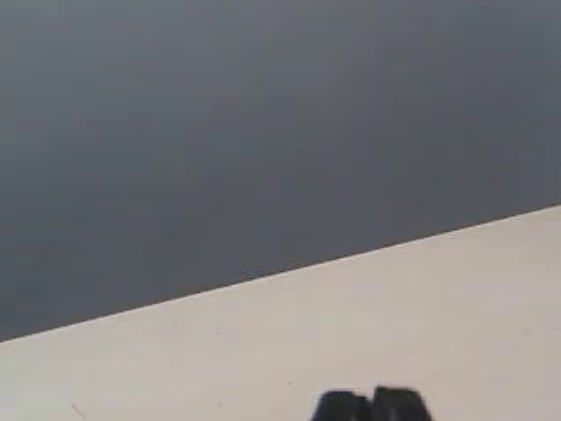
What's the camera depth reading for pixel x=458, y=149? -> Approximately 40.0 inches.
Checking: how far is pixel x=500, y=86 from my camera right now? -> Approximately 39.2 inches.
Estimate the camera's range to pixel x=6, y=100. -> Approximately 36.4 inches.
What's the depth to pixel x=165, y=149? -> Approximately 38.0 inches.
